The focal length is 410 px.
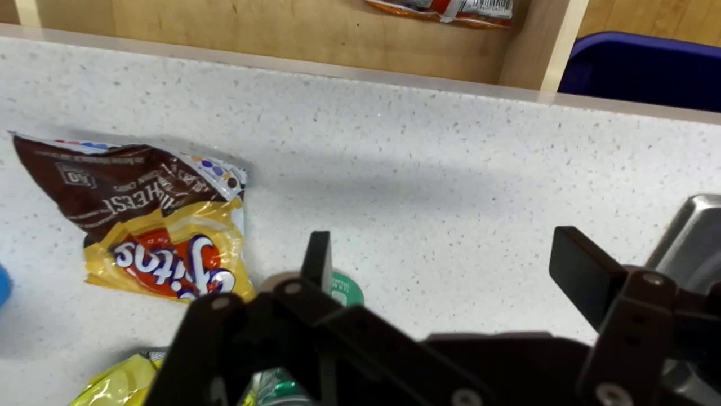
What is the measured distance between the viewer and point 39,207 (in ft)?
0.869

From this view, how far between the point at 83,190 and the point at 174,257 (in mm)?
64

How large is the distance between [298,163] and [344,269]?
85 mm

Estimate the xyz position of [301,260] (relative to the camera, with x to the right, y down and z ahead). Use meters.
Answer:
(-0.044, 0.043, 0.285)

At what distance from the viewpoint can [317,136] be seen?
241 millimetres

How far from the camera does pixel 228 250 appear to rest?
253mm

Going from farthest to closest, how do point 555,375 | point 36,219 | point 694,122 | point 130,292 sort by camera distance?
point 130,292
point 36,219
point 694,122
point 555,375

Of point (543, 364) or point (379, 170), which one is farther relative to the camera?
point (379, 170)

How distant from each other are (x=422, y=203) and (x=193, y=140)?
5.68 inches

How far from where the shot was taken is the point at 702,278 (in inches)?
11.50

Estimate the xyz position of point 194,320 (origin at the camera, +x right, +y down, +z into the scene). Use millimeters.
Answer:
(-41, 29, 99)

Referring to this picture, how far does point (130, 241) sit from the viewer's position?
0.871ft

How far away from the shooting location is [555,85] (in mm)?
290

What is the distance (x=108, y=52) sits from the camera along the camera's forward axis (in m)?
0.219

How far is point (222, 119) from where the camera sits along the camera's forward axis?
237 mm

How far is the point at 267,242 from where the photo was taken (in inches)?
10.95

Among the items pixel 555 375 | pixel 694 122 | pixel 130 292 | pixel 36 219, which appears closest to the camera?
pixel 555 375

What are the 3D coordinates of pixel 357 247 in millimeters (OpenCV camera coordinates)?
(-4, 33, 280)

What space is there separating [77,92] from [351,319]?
0.225 metres

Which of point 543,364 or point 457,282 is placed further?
point 457,282

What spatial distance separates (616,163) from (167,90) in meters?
0.267

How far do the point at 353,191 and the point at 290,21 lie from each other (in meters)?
0.184

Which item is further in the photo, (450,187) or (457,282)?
(457,282)
